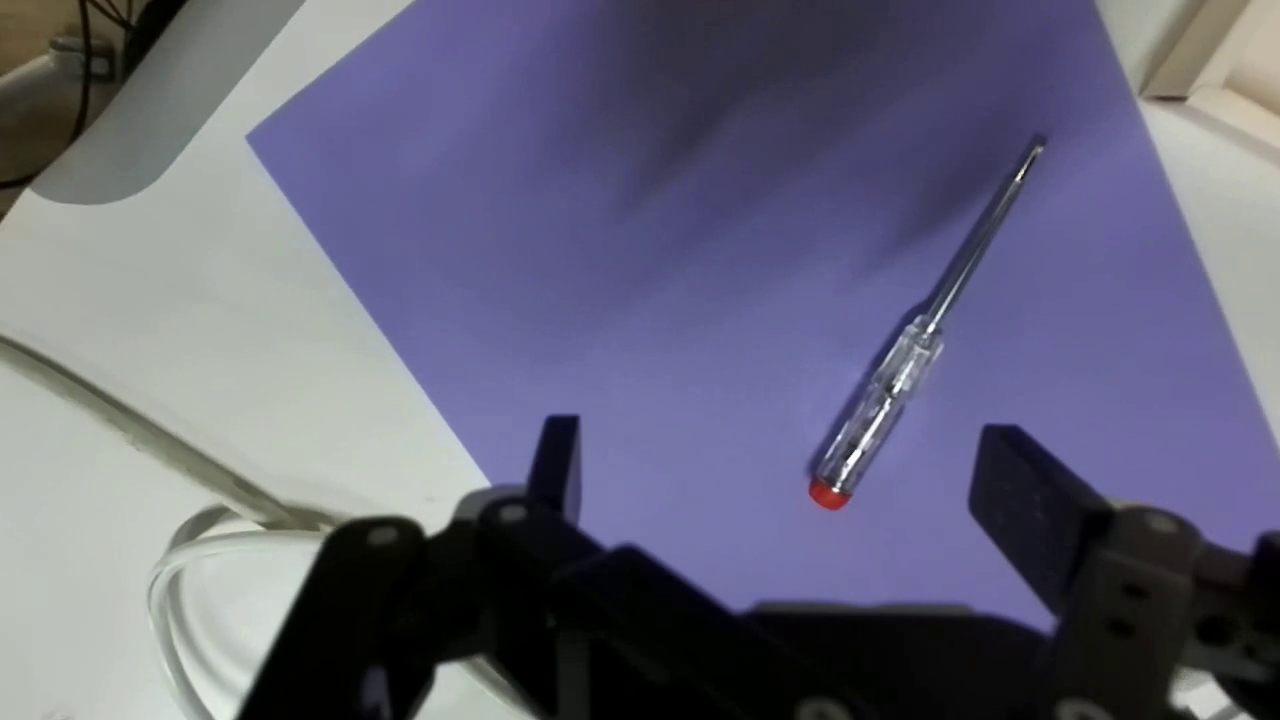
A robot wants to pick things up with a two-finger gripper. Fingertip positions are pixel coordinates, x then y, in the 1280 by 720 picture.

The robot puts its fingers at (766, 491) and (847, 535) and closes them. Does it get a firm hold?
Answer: No

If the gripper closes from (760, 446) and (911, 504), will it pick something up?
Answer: Yes

